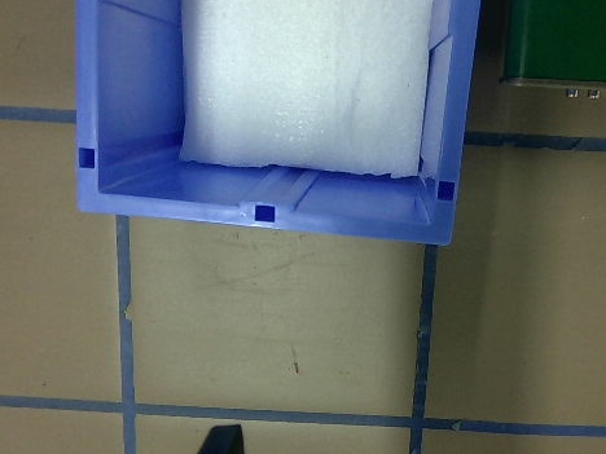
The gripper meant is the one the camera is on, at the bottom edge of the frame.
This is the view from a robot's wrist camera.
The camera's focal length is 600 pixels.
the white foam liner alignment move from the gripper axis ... Left by 5.9 centimetres, then up by 15.1 centimetres.
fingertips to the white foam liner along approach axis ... 25.9 centimetres.
